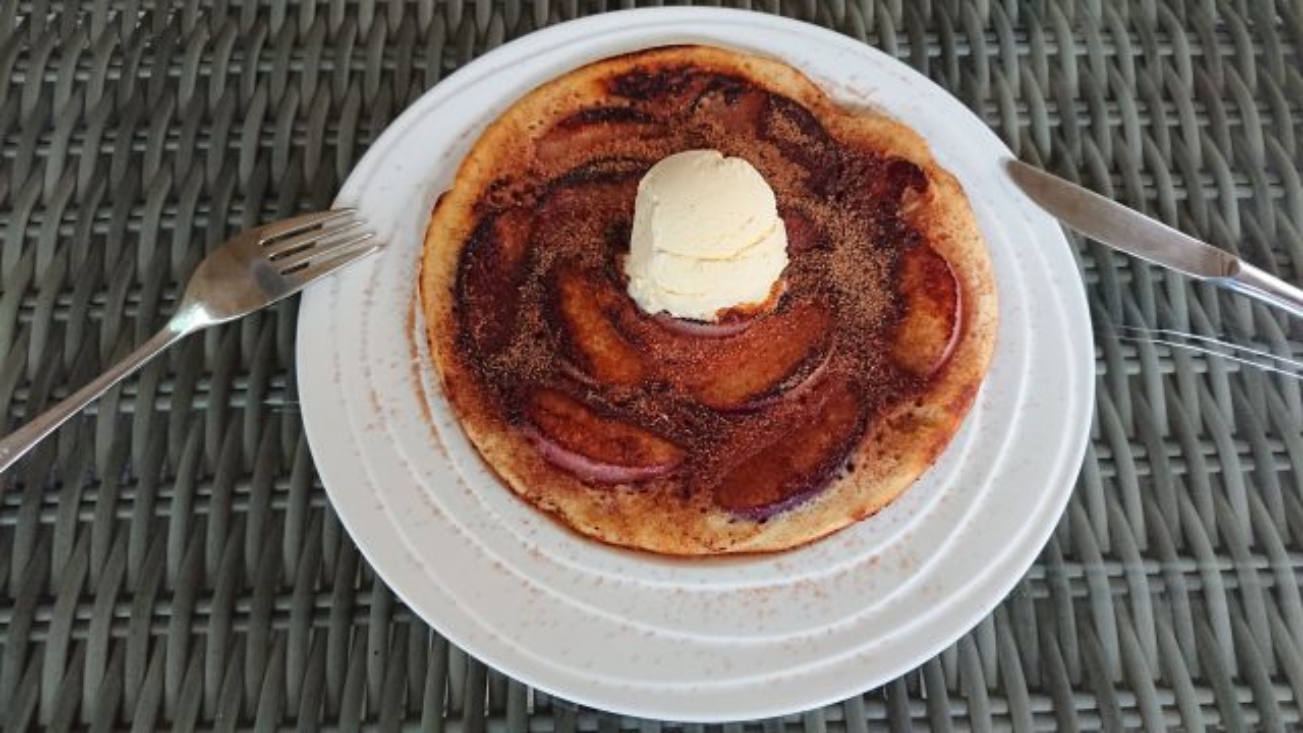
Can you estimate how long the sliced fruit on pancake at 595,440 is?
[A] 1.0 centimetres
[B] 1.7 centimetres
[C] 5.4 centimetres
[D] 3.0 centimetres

C

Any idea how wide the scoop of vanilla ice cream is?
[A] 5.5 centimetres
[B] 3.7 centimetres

A

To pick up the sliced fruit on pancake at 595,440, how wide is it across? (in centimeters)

2.2 centimetres.

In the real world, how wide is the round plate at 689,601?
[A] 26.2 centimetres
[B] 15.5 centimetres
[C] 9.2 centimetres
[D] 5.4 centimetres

A

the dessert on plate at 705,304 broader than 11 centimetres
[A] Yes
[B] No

A

